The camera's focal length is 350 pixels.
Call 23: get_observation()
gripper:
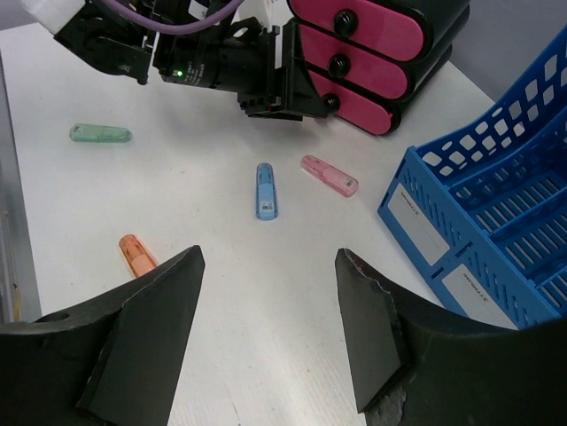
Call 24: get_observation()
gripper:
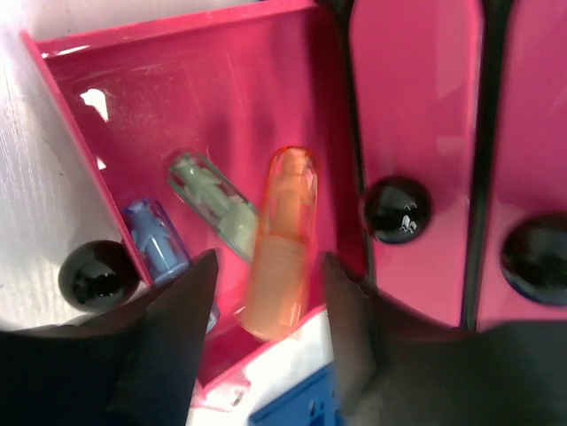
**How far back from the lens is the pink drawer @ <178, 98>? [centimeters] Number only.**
15.9

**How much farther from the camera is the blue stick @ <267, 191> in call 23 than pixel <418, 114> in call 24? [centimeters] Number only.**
31.7

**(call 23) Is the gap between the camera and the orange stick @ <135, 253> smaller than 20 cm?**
no

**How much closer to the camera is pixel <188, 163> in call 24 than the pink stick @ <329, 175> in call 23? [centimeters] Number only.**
30.0

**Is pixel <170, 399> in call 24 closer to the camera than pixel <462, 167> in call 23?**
yes

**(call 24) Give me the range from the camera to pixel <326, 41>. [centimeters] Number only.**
18.1

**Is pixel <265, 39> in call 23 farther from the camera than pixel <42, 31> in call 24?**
yes

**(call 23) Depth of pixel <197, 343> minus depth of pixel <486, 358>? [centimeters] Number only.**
32.0

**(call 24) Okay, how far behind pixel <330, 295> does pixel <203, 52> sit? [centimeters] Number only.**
3.9

